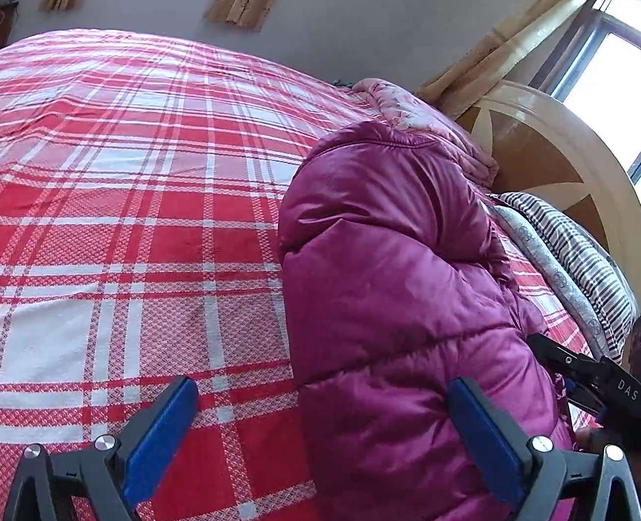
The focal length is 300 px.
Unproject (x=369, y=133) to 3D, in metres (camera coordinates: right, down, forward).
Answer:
(0.027, -0.071, 0.156)

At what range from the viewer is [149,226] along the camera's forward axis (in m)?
0.163

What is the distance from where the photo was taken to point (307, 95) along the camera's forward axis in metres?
0.726

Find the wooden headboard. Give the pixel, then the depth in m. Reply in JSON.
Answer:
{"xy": [560, 169], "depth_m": 0.825}

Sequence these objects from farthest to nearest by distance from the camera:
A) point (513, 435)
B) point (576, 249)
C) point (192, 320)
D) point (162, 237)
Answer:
point (576, 249) > point (162, 237) > point (192, 320) > point (513, 435)

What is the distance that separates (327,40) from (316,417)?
225.5 centimetres

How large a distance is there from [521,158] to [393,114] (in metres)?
0.568

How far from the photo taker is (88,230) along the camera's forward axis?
136 mm

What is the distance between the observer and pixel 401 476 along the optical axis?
0.255 ft

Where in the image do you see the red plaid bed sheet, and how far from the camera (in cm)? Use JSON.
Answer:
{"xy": [87, 248], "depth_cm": 12.8}

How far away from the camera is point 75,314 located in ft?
0.333

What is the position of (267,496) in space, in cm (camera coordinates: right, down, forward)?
(-2.1, 9.0, 8.9)

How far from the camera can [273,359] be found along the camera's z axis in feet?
0.456

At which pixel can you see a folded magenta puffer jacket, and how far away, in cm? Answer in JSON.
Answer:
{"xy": [397, 297], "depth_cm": 11.3}

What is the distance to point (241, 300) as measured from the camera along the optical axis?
0.514 feet

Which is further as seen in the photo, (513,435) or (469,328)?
(469,328)

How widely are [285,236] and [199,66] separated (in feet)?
2.131

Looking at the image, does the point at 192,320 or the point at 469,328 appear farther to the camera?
the point at 192,320

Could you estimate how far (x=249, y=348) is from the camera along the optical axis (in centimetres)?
13.8

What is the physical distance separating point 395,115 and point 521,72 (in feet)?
2.587
